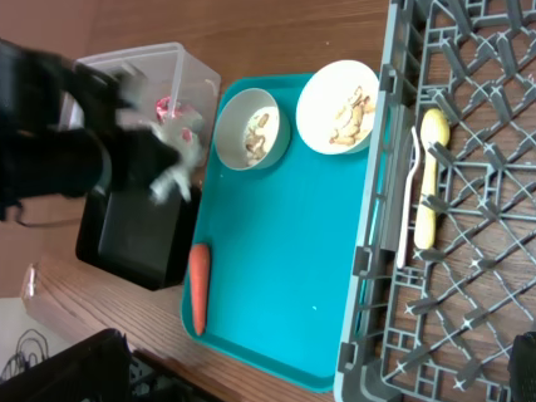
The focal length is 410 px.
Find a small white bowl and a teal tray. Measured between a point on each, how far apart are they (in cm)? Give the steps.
Small white bowl: pixel (251, 99), depth ≈ 60.6 cm
Teal tray: pixel (279, 211), depth ≈ 58.4 cm
Gap across the image ≈ 17.1 cm
Depth gap = 60.6 - 58.4 = 2.2 cm
Total distance = √(gap across the image² + depth gap²) = √(17.1² + 2.2²) = 17.2 cm
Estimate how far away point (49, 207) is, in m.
0.934
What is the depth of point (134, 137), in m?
0.402
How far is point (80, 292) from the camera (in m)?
0.819
